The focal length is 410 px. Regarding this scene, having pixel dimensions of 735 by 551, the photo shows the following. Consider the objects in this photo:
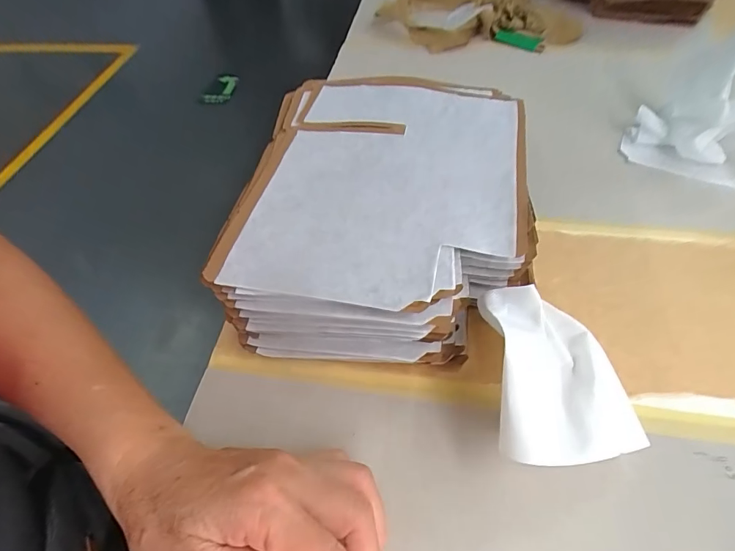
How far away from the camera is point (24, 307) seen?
0.267m

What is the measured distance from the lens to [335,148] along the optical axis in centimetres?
33.0

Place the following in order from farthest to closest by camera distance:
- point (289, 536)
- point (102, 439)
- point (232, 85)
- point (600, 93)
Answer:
1. point (232, 85)
2. point (600, 93)
3. point (102, 439)
4. point (289, 536)

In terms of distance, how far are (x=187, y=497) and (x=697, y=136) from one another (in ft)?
1.694

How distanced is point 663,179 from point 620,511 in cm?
32.4

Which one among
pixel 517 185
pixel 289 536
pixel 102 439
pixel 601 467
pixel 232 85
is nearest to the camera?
pixel 289 536

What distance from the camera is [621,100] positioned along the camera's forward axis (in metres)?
0.610

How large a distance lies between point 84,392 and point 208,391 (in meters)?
0.082

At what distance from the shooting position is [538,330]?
256 millimetres

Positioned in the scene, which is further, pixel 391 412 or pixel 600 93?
pixel 600 93

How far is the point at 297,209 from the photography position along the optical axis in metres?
0.297

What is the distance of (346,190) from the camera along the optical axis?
30.7 cm

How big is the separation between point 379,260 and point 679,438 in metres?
0.220

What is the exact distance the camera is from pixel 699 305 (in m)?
0.323

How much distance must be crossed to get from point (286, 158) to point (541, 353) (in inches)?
9.19

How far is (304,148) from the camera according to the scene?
33.4cm

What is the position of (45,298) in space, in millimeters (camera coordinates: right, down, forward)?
(-214, 15, 277)

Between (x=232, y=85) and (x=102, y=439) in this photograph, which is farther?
(x=232, y=85)

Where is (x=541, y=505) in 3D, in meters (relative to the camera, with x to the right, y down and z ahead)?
(0.103, 0.137, 0.246)

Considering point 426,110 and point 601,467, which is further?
point 426,110

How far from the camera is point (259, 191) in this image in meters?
0.307

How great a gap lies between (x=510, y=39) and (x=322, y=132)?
40.4cm

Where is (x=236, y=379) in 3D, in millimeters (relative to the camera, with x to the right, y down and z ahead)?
(-96, 76, 303)
